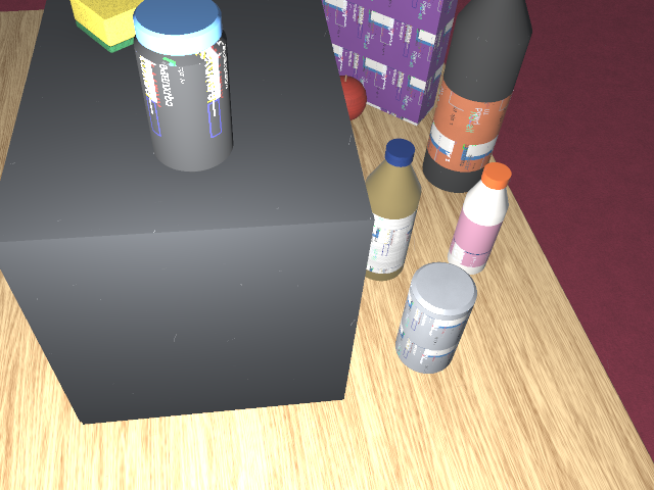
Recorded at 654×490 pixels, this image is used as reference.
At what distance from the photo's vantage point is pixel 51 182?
0.489 meters

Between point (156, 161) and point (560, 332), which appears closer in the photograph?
point (156, 161)

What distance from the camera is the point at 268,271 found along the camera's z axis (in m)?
0.514

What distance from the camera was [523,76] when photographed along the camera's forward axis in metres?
2.476

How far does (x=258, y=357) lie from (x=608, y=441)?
379 millimetres

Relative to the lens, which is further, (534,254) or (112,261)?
(534,254)

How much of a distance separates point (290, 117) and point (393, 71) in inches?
17.63

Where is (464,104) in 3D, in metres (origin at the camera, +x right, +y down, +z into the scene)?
(0.167, -0.171, 0.803)

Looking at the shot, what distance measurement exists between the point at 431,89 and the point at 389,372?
45.6 cm

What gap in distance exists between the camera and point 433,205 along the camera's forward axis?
894 mm

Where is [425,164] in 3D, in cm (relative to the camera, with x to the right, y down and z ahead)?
(13.7, -11.2, 92.0)

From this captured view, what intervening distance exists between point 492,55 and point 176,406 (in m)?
0.512

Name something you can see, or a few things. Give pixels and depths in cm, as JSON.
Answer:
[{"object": "jar", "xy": [185, 82], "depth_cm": 43.5}, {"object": "can", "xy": [434, 316], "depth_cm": 64.2}, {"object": "bottle", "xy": [480, 219], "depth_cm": 74.6}]

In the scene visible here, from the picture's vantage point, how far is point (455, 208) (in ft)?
2.929

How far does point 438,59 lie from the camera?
941 mm

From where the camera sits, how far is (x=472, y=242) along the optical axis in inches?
30.56

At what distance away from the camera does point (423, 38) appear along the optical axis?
893mm

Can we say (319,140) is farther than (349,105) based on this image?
No
